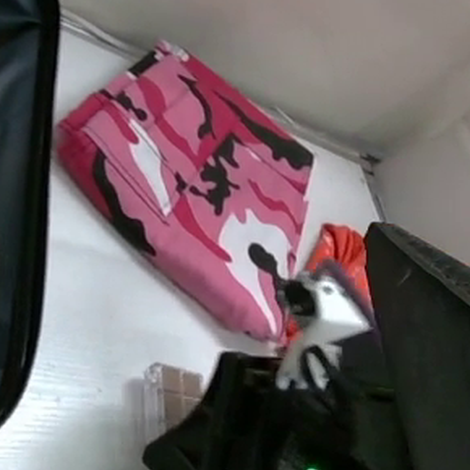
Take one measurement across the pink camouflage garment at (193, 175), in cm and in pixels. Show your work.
Physical span ≈ 26.9 cm
Endpoints: (97, 91), (294, 263)
Apparent span = √((294 - 97)² + (263 - 91)²) = 262 px
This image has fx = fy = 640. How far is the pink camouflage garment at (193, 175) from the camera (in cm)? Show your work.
Distance = focal length × physical span / apparent span = 640 × 26.9 / 262 = 65.7 cm
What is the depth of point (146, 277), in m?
0.570
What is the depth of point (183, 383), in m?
0.530
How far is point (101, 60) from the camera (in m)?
0.705
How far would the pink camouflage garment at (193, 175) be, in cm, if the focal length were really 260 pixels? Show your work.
Distance = focal length × physical span / apparent span = 260 × 26.9 / 262 = 26.7 cm
